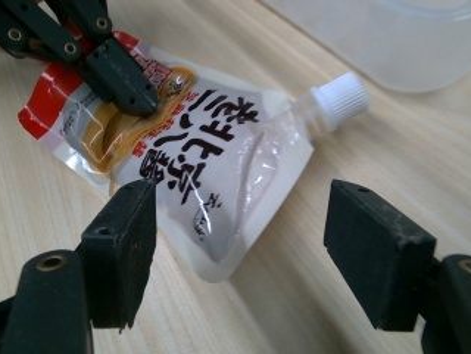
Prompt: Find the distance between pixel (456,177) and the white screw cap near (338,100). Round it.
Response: Straight line: 2 inches.

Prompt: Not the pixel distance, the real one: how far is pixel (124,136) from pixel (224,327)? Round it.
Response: roughly 4 inches

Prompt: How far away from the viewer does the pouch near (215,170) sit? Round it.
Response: Looks like 5 inches.

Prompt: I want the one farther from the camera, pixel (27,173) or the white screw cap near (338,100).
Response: I'd go with pixel (27,173).

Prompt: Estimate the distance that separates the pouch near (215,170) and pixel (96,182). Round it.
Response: Around 3 inches, point to point.

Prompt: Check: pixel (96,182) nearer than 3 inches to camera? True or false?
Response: false

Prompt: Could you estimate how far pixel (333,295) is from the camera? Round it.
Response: 5 inches from the camera.

